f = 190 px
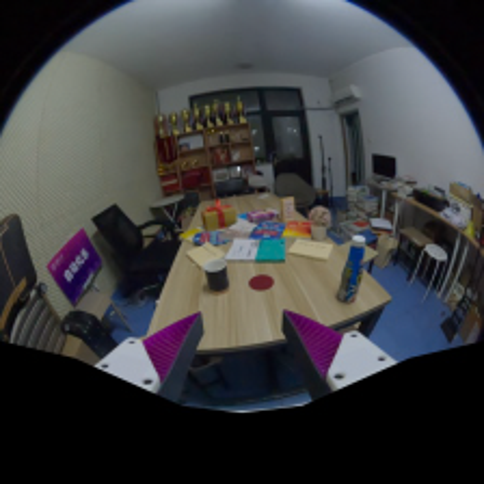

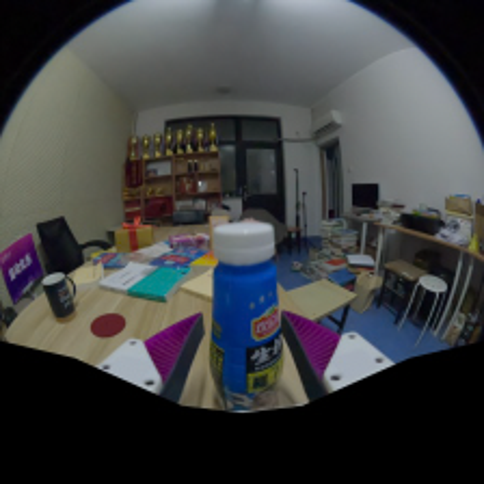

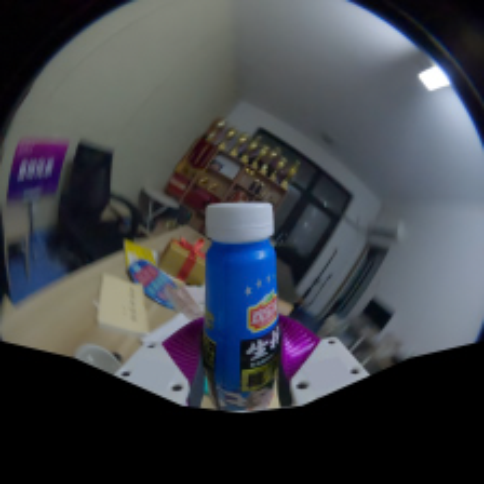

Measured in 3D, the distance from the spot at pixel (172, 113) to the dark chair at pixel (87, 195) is 1.4 m.
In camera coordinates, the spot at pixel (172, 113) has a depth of 1.7 m.
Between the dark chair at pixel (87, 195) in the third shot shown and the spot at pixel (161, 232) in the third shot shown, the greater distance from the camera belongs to the spot at pixel (161, 232) in the third shot shown.
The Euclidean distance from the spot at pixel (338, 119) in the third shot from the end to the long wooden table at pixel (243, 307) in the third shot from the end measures 4.5 m.
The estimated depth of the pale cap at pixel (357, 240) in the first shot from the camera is 0.5 m.
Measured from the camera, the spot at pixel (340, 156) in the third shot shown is 3.0 m away.
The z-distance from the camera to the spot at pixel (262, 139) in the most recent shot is 3.2 m.
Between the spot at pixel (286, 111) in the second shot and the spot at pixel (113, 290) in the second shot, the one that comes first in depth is the spot at pixel (113, 290) in the second shot.
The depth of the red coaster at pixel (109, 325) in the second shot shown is 0.3 m.
